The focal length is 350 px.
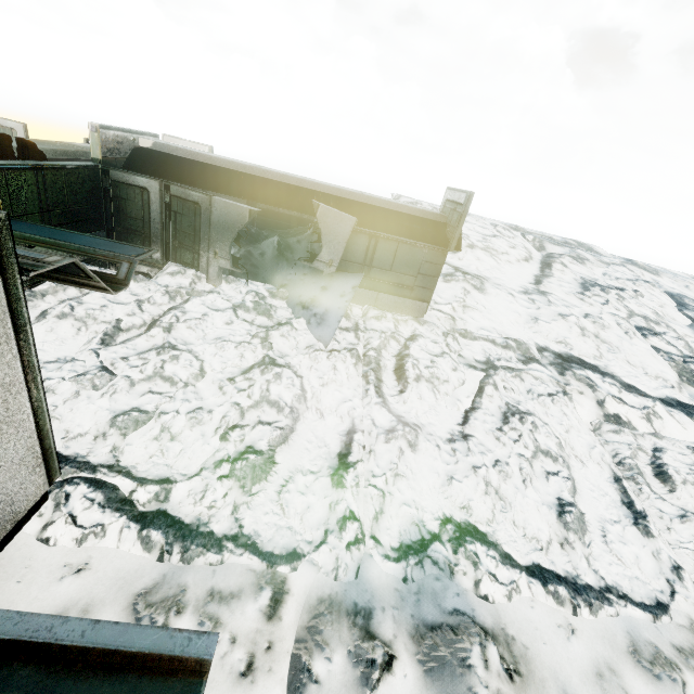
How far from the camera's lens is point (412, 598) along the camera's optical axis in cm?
523

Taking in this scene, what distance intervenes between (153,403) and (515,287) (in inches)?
630

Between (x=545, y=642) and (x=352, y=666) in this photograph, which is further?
(x=545, y=642)

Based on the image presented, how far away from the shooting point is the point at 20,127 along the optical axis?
1580 centimetres

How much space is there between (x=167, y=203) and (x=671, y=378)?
18.6 metres

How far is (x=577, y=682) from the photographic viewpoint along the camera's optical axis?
188 inches

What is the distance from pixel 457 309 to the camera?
13.2m

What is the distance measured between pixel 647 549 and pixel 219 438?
28.7 ft

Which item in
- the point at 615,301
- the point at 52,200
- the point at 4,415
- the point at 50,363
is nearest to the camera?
the point at 4,415

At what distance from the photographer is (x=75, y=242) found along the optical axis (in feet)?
23.5

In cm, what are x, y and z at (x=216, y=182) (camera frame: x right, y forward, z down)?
(-405, 1076, -509)

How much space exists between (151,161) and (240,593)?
1174 cm

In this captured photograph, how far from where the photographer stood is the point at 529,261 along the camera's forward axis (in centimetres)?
2058

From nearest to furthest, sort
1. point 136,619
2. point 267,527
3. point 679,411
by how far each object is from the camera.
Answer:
point 136,619 → point 267,527 → point 679,411

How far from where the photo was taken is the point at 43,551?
4.69m

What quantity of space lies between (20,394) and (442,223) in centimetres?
1171

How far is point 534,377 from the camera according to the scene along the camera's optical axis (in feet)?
35.3

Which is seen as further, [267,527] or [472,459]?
[472,459]

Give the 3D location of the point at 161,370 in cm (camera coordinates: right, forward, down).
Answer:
(-399, 745, 50)

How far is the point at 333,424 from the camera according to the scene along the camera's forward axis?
768cm

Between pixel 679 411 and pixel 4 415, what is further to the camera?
pixel 679 411

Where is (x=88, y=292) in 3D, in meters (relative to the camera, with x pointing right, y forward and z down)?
(-6.82, 9.16, -1.44)

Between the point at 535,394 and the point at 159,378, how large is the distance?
32.1 feet
